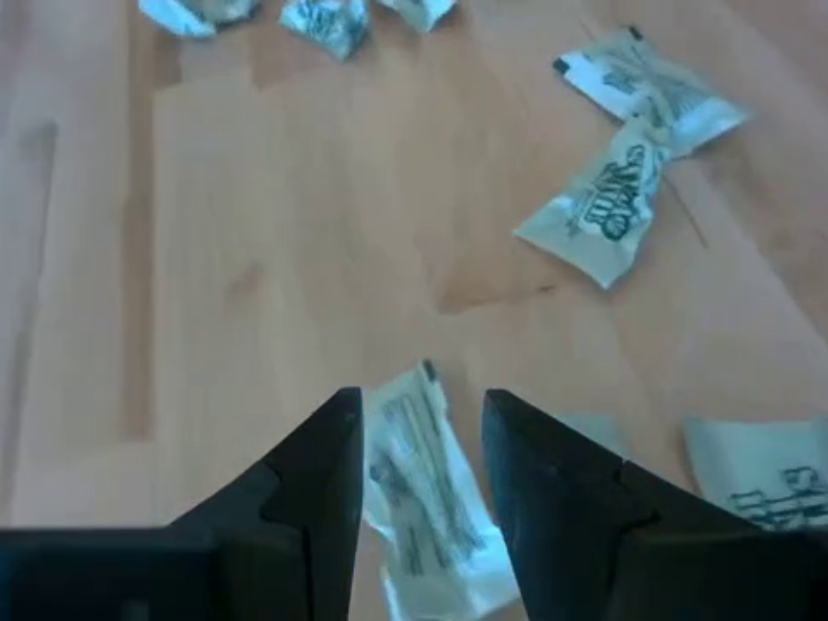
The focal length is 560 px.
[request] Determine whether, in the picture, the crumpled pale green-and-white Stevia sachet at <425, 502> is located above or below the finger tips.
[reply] below
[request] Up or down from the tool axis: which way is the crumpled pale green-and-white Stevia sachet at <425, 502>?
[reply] down
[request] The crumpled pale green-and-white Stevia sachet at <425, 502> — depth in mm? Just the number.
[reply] 132
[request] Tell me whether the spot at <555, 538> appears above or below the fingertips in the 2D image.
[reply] below
